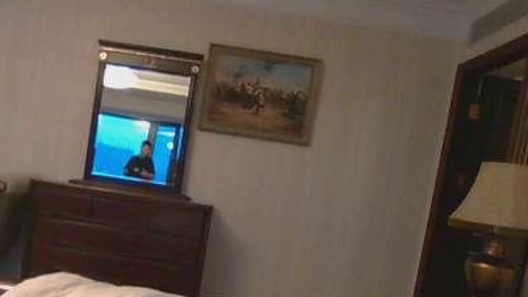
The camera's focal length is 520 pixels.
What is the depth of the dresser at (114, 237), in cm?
321.4
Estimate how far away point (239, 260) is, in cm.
369.8
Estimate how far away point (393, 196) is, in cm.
366.3
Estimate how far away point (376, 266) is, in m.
3.70
